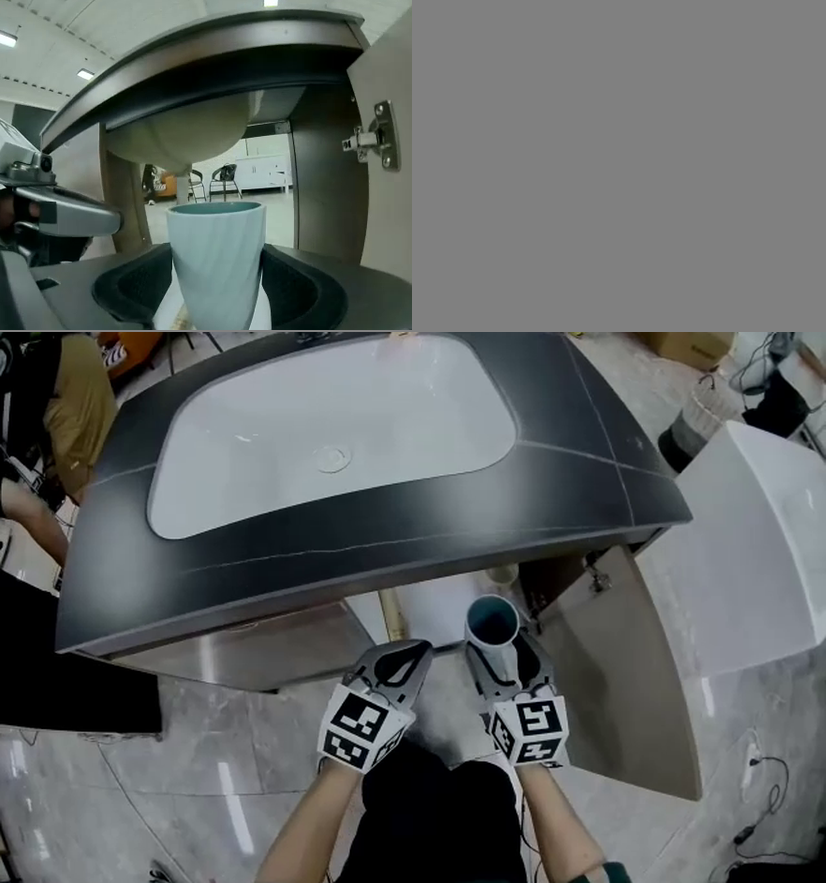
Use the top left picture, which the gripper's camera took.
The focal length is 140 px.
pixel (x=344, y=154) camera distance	0.16 m
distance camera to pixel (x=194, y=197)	3.03 m
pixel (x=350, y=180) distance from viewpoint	0.15 m
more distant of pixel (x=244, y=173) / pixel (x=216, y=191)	pixel (x=216, y=191)
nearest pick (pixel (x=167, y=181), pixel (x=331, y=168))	pixel (x=331, y=168)
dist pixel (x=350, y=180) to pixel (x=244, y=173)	2.58 m
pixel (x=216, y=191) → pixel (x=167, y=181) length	1.14 m
